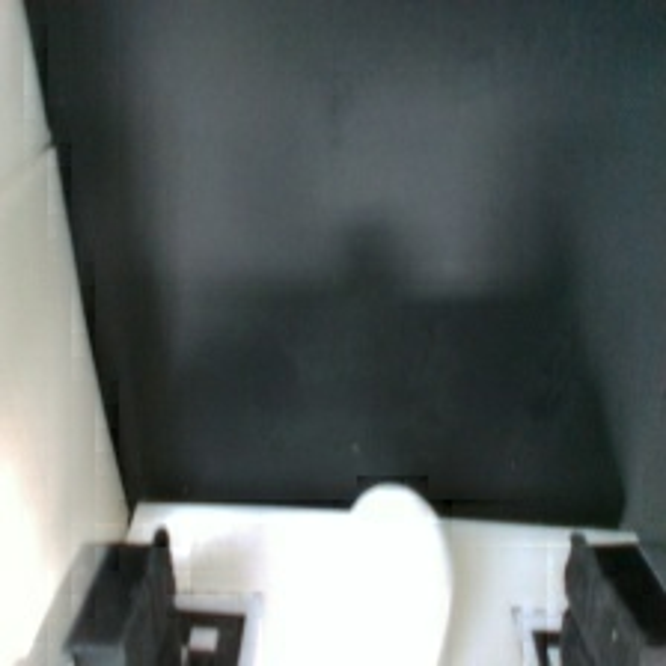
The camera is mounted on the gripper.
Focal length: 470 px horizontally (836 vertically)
### Work out how far the spot at pixel (254, 233) is from the spot at pixel (450, 283).
1) 19 millimetres 2) 77 millimetres 3) 38 millimetres
3

### In this image, is the spot at pixel (462, 343) over 60 millimetres away from the camera?
1) No 2) Yes
2

### Can you tell how far the spot at pixel (450, 283) is from the camera?
1) 90 millimetres 2) 176 millimetres
1

### From the camera's point of view, is the spot at pixel (295, 191) more than 50 millimetres away?
1) No 2) Yes
2

### How far off is the spot at pixel (87, 43) from whoever took this picture?
1) 79 millimetres 2) 46 millimetres
1

### For this image, determine the depth of the spot at pixel (269, 114).
1) 154 millimetres 2) 82 millimetres
2

